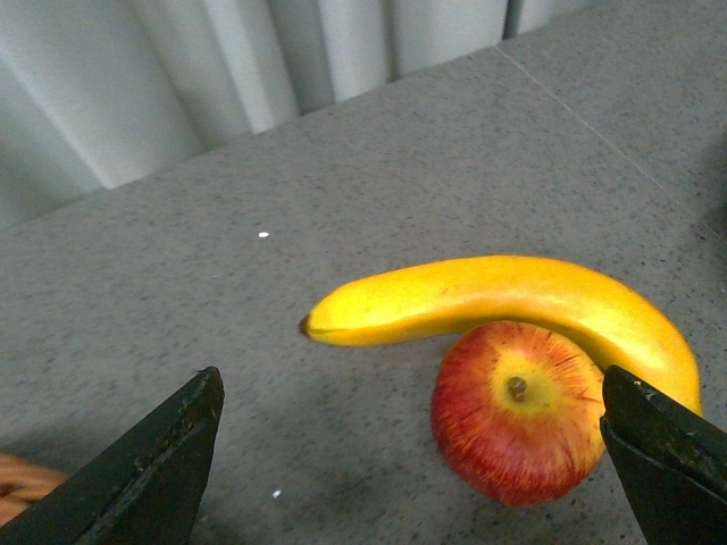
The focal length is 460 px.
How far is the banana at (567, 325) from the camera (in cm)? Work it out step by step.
True span ≈ 16.0 cm
Edge pixels: (348, 283), (690, 349)
Apparent span = √((690 - 348)² + (349 - 283)²) = 348 px
Distance = focal length · true span / apparent span = 460 · 16.0 / 348 = 21.1 cm
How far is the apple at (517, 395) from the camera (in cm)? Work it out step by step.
True span ≈ 6.7 cm
Edge pixels: (517, 323), (517, 504)
Apparent span = 504 - 323 = 181 px
Distance = focal length · true span / apparent span = 460 · 6.7 / 181 = 17.0 cm
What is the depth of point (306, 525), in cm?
20.6
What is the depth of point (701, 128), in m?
0.32
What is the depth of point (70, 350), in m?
0.27
